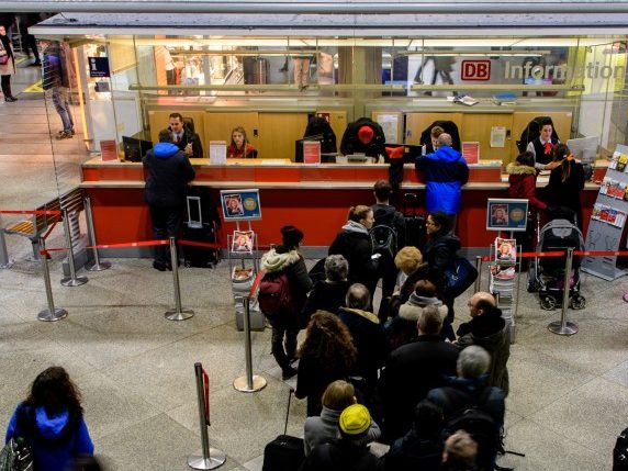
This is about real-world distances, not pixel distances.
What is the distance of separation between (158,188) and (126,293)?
1192 millimetres

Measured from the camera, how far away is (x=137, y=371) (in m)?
7.33

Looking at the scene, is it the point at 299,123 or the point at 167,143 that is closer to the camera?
the point at 167,143

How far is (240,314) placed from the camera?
7.77m

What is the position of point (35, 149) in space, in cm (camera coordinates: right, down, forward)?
(-466, -144, 1441)

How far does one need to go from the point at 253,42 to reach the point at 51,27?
8.22 ft

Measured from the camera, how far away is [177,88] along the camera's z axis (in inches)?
430

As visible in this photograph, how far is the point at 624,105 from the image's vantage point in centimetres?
994

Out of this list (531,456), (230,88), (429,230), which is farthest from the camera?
(230,88)

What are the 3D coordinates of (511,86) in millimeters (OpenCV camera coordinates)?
(2495, -1892, 10560)

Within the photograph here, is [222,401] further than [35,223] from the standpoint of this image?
No

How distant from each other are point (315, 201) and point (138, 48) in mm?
3085

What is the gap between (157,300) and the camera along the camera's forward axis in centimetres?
880

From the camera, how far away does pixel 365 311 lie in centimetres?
571

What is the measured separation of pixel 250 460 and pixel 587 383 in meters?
2.90

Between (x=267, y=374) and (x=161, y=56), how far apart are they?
5236 millimetres

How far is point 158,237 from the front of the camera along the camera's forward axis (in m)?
9.57

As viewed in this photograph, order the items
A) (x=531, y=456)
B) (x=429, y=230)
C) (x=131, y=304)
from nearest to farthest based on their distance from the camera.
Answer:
(x=531, y=456) < (x=429, y=230) < (x=131, y=304)

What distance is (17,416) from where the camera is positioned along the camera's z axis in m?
4.67

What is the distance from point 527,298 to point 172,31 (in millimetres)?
4765

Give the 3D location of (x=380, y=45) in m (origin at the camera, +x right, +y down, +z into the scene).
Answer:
(0.83, -2.36, 10.46)

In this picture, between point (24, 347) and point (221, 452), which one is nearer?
point (221, 452)

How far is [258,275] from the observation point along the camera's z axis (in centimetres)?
810
